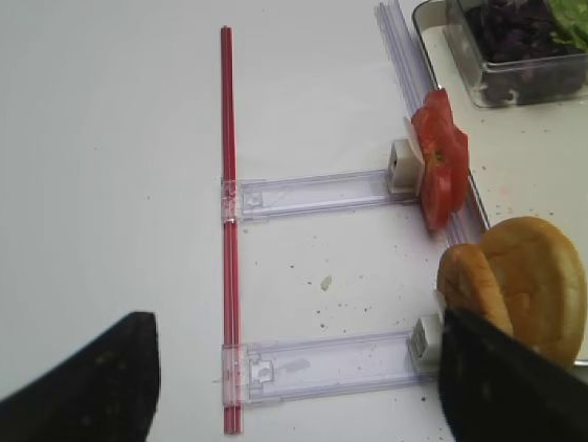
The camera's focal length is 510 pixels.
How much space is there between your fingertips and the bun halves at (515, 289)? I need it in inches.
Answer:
8 inches.
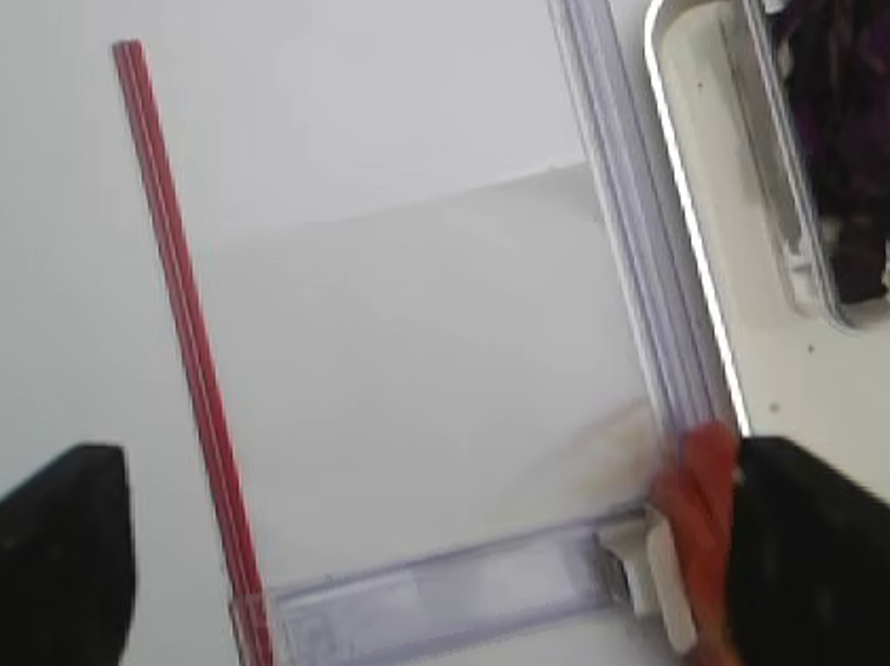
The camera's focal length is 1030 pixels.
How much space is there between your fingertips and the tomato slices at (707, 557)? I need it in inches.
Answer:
9 inches.
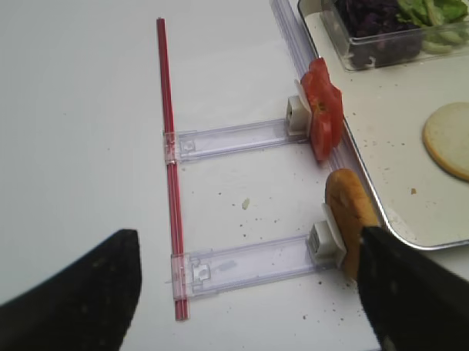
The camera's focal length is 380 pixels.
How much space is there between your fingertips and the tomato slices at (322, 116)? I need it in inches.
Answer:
10 inches.
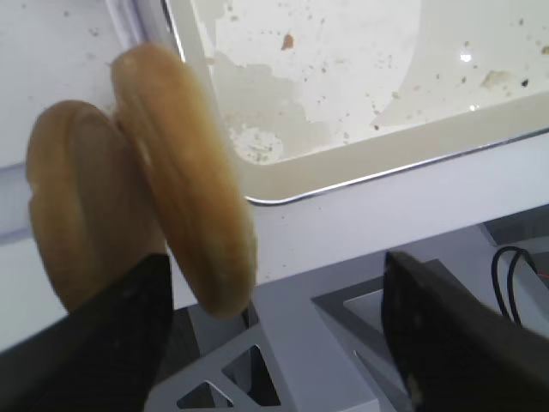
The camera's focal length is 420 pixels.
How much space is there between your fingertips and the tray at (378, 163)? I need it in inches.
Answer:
4 inches.
